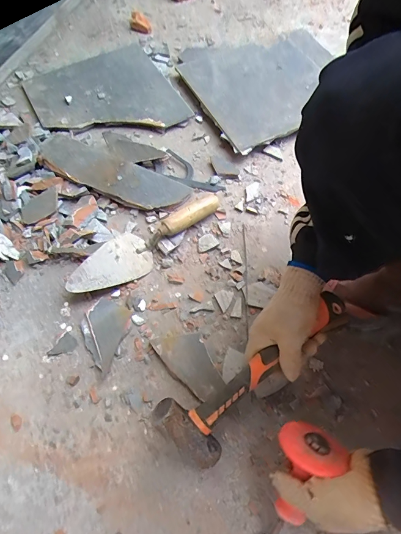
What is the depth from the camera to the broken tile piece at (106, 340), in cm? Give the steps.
Edge pixels: (129, 311), (100, 371)
Actual span across the view ~ 10.5 cm
Apparent span = sqrt((129 - 100)**2 + (371 - 311)**2) = 67 px
Focal length ~ 350 px
Depth = focal length * actual span / apparent span = 350 * 10.5 / 67 = 54.9 cm
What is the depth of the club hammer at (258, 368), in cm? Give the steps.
Edge pixels: (330, 292), (176, 446)
Actual span across the view ~ 28.3 cm
Apparent span = sqrt((330 - 176)**2 + (446 - 292)**2) = 218 px
Depth = focal length * actual span / apparent span = 350 * 28.3 / 218 = 45.4 cm
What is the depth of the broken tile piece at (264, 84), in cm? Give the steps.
Edge pixels: (208, 116), (317, 41)
Actual span across the view ~ 30.3 cm
Apparent span = sqrt((317 - 208)**2 + (116 - 41)**2) = 132 px
Depth = focal length * actual span / apparent span = 350 * 30.3 / 132 = 80.3 cm
